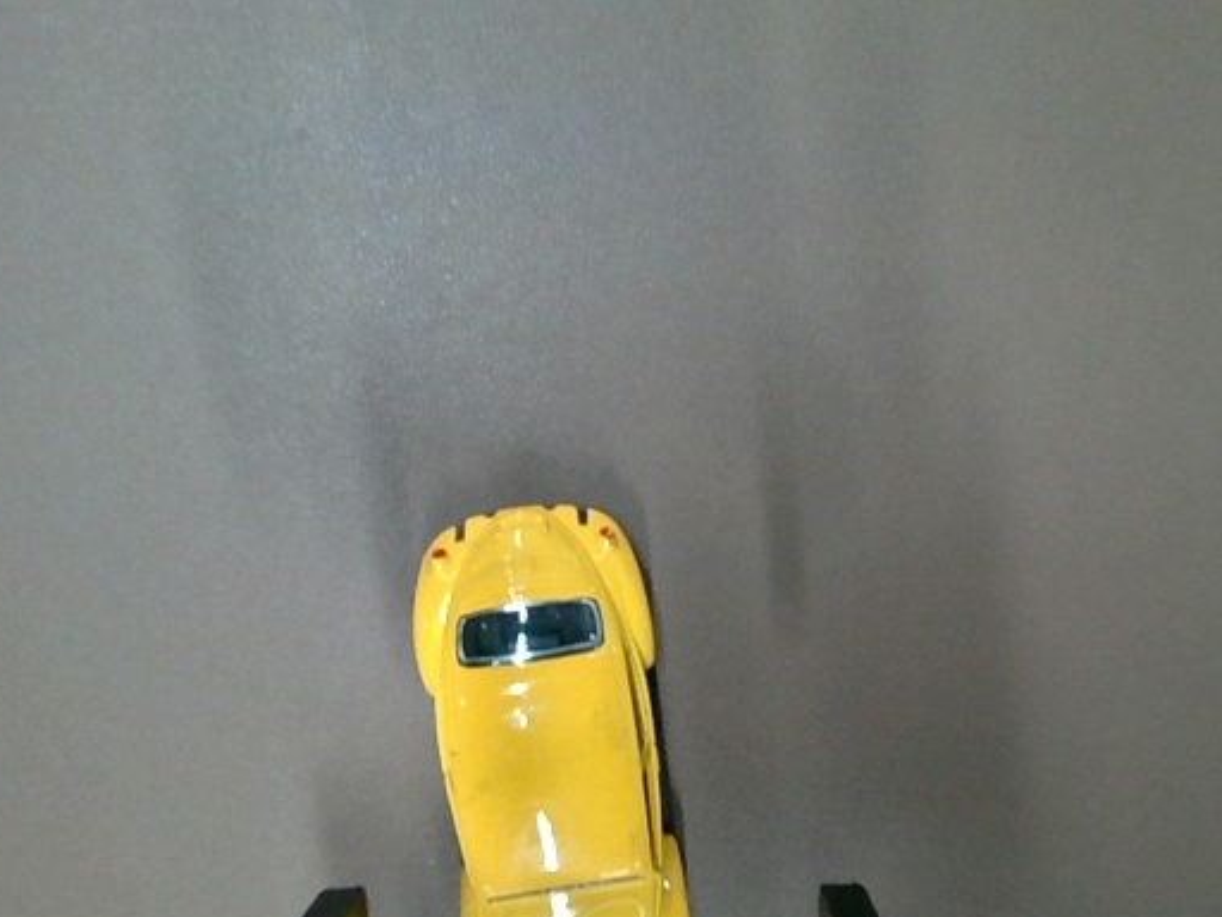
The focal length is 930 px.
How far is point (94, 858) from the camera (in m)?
0.200
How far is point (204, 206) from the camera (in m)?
0.181
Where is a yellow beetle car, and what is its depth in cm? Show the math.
Pixel: (533, 607)
Edge pixels: (442, 769), (655, 742)
Apparent span = sqrt((655 - 442)^2 + (769 - 742)^2) = 215 px
Real span ≈ 4.1 cm
Depth = focal length * real span / apparent span = 930 * 4.1 / 215 = 17.7 cm
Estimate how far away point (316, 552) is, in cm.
19.4
